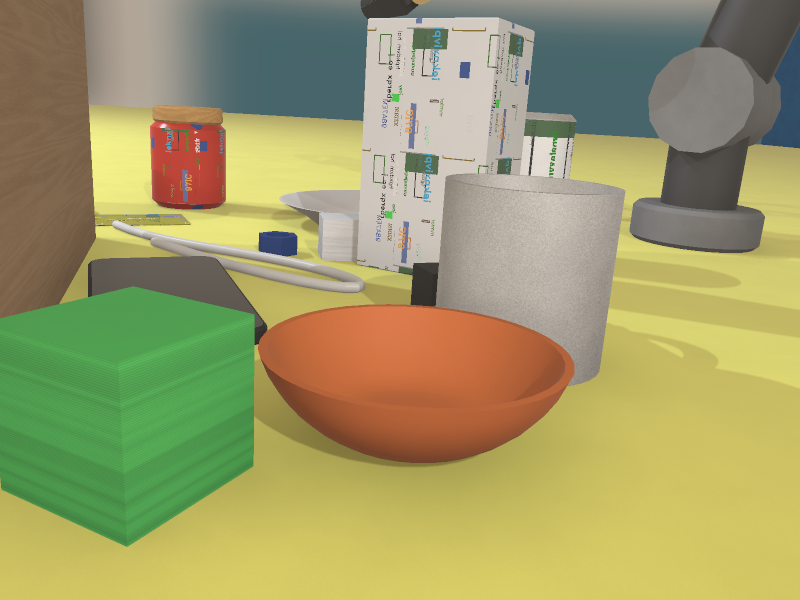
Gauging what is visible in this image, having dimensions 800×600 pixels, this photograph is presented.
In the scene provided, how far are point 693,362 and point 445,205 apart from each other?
0.142 m

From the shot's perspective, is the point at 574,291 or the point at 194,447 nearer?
the point at 194,447

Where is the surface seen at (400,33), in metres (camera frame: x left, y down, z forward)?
(0.000, -0.166, 0.439)

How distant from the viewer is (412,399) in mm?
261

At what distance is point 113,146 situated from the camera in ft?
4.494

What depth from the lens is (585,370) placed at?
11.72 inches

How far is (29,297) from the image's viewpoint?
0.291 metres

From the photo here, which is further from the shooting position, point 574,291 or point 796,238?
point 796,238

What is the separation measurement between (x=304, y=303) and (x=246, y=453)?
0.185 m

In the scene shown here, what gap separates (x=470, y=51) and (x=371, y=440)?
0.293 m

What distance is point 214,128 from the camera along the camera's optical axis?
67.3cm

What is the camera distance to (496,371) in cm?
26.5

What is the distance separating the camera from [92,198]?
1.670 feet

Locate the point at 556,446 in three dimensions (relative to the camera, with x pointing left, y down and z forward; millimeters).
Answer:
(-53, 50, 240)

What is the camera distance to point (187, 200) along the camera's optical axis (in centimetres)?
67.3

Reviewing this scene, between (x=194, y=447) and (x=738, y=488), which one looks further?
(x=738, y=488)
